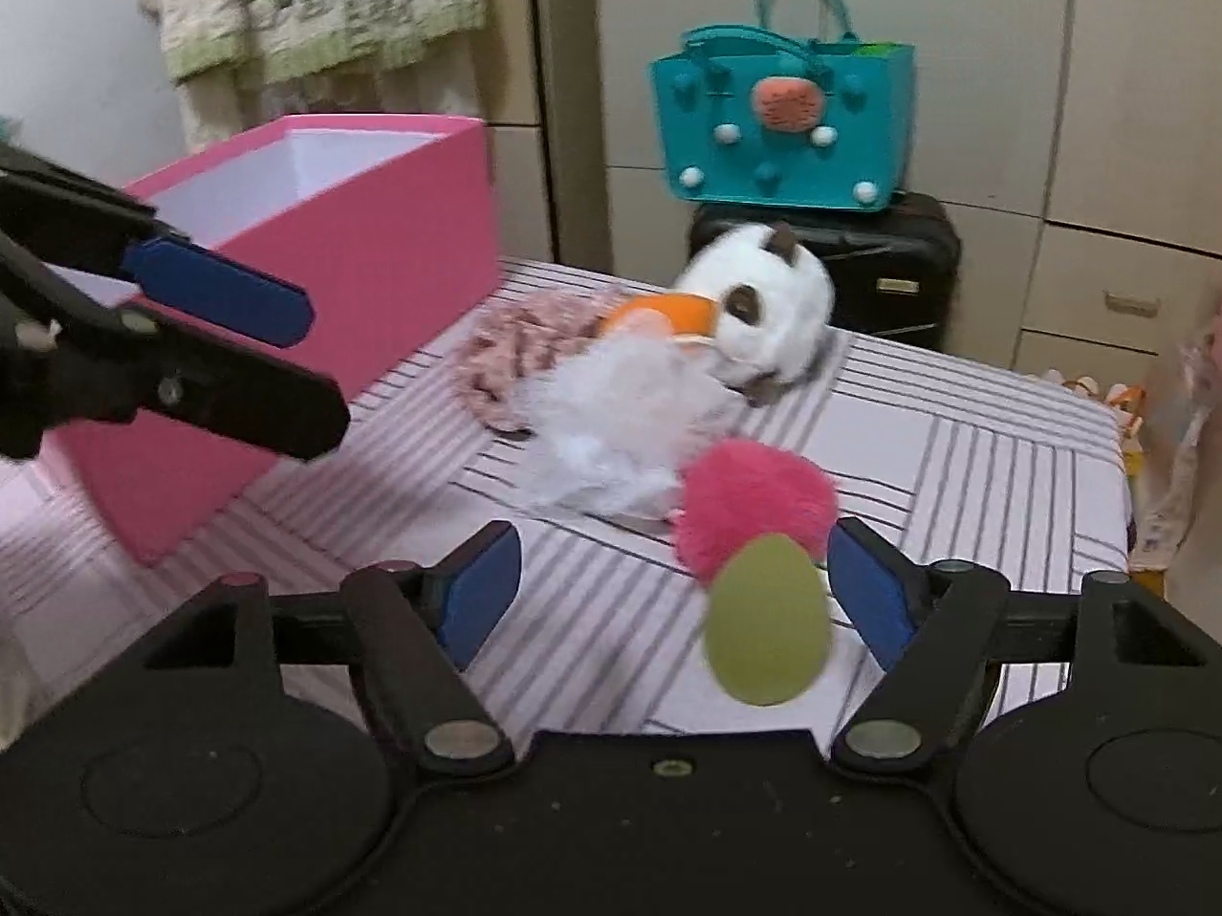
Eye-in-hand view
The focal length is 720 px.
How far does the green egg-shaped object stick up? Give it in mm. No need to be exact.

I'd say 44 millimetres.

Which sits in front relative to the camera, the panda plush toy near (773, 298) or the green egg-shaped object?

The green egg-shaped object is the nearer one.

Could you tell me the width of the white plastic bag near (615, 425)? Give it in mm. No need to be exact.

I'd put it at 88 millimetres.

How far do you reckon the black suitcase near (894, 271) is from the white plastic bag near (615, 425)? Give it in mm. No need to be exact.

Roughly 676 millimetres in a straight line.

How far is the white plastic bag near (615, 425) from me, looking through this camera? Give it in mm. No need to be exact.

Roughly 262 millimetres from the viewpoint.

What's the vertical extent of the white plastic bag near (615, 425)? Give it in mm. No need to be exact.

It stands 63 millimetres high.

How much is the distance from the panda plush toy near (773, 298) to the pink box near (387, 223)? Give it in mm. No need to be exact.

Around 197 millimetres, point to point.

